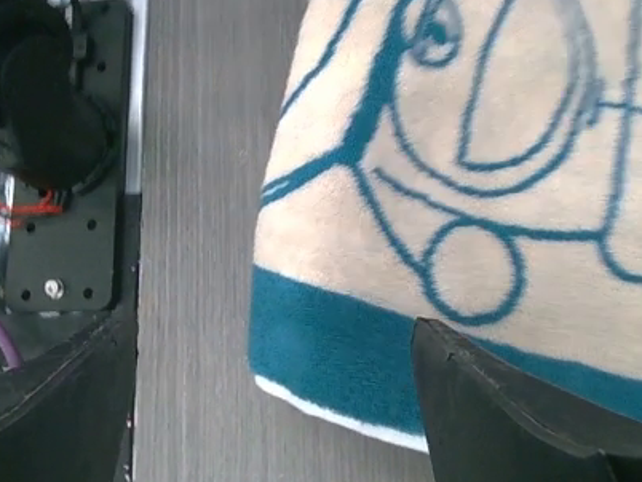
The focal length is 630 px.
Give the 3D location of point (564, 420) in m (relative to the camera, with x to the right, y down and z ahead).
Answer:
(0.032, 0.024, 0.086)

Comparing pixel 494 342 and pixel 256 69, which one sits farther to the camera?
pixel 256 69

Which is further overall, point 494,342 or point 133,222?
point 133,222

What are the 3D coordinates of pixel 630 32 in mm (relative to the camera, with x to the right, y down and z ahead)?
(144, -98, 297)

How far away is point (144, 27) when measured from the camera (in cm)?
37.1

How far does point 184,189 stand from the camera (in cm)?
35.3

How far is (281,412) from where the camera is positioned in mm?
330

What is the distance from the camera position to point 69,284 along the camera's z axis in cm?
35.0

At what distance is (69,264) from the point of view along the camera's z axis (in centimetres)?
35.2

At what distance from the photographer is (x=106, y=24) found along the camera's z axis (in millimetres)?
370

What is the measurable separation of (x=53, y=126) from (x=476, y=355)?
0.257m

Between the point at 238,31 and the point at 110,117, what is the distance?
0.299 feet

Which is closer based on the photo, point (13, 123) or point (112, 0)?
point (13, 123)

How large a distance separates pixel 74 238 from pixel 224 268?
0.299ft

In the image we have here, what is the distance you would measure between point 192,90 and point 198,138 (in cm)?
3.0

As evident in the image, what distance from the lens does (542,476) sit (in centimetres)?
7.9

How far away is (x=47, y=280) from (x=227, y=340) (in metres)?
0.113

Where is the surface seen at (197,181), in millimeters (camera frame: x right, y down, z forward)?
(-71, -34, 352)

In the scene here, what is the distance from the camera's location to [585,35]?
11.63 inches

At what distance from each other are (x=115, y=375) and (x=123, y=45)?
288 mm

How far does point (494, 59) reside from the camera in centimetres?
29.0
